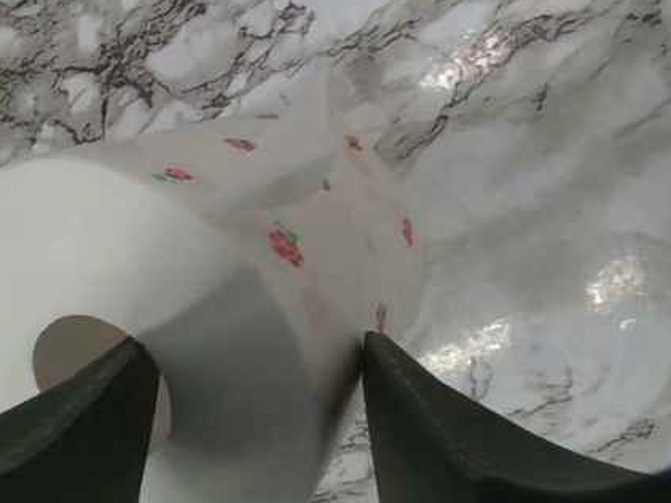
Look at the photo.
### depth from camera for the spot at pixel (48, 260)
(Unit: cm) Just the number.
13.0

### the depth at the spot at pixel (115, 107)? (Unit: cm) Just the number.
24.8

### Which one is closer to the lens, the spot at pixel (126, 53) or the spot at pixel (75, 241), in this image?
spot at pixel (75, 241)

